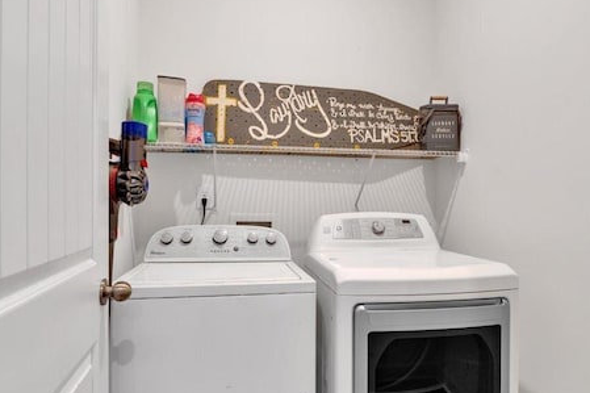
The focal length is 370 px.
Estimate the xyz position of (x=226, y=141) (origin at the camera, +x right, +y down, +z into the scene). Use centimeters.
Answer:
(-37, -29, 202)

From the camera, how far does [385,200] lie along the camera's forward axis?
2.24 m

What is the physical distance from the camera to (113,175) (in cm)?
96

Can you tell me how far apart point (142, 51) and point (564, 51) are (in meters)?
1.92

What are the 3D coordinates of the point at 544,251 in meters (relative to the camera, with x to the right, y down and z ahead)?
(1.00, 0.22, 1.47)

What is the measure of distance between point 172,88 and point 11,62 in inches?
56.7

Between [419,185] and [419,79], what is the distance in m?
0.66

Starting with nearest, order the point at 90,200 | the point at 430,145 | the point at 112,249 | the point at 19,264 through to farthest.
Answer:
the point at 19,264, the point at 90,200, the point at 112,249, the point at 430,145

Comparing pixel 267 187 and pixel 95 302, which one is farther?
pixel 267 187

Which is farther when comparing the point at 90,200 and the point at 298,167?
the point at 298,167

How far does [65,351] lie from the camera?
611mm

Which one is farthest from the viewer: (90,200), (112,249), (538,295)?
(538,295)

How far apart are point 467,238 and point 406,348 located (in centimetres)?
93

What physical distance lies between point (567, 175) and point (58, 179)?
1601mm

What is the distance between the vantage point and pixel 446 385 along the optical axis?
4.26ft

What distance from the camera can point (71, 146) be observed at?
0.65 metres

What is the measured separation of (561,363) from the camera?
1363mm

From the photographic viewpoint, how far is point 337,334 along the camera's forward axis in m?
1.22

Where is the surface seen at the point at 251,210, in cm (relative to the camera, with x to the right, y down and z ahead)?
(-24, 9, 208)

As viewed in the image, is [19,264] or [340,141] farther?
[340,141]

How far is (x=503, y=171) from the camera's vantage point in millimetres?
1714

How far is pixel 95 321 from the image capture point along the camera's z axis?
788 mm

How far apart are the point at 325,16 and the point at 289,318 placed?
1.78 m
